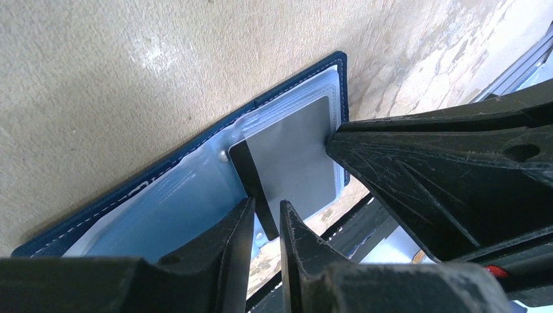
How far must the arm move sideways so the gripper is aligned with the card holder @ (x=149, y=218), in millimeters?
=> 47mm left
